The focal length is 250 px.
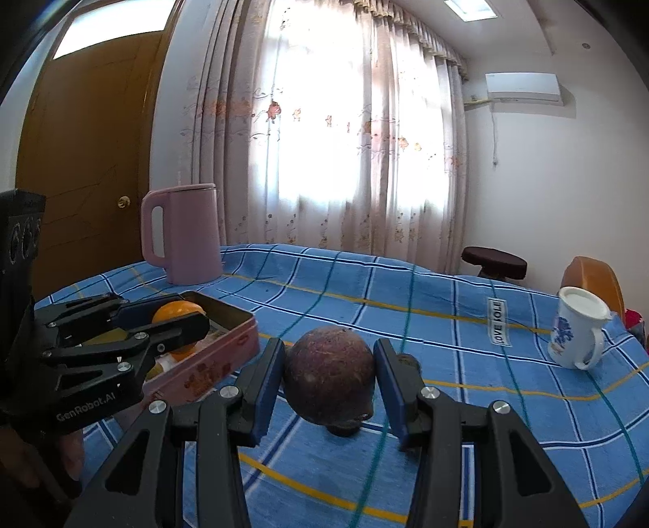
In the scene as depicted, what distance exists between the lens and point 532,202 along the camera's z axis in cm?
162.2

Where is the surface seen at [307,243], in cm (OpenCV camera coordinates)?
(-11.2, -20.1, 137.2)

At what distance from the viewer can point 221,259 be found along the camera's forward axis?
544 mm

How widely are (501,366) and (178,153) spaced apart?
121.8 cm

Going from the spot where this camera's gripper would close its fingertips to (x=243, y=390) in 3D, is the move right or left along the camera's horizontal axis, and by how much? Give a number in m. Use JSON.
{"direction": "left", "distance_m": 0.031}

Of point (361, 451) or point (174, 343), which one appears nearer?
point (174, 343)

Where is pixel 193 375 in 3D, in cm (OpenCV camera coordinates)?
(-12.5, 8.9, 19.6)

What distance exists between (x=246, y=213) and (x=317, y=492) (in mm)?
1140

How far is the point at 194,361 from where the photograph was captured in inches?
7.76

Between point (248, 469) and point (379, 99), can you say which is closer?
point (248, 469)

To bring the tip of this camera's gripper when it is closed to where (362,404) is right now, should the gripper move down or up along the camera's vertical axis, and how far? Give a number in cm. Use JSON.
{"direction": "down", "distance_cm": 1.8}

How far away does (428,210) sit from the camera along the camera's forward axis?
193.4 centimetres

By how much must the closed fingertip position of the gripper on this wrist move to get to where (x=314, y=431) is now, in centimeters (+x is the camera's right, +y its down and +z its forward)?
(-1.2, 9.2, 5.4)

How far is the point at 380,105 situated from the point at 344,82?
29.0 cm

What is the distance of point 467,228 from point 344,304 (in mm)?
2374

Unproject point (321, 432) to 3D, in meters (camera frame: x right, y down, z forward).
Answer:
(-0.005, 0.129, 0.183)

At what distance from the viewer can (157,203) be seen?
16.17 inches

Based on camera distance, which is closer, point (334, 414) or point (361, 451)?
point (334, 414)

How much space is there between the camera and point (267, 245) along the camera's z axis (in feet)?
1.875

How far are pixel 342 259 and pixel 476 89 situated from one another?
2.729 m

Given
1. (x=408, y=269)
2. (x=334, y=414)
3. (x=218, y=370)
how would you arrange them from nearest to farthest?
1. (x=334, y=414)
2. (x=218, y=370)
3. (x=408, y=269)

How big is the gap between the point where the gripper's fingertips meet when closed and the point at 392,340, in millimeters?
213

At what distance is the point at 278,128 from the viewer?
1035 millimetres

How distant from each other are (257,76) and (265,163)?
49.1 cm

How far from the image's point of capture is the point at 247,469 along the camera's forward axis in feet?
0.453

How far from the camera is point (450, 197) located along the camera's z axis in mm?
1975

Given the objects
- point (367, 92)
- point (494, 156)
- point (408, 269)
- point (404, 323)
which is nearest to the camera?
point (404, 323)
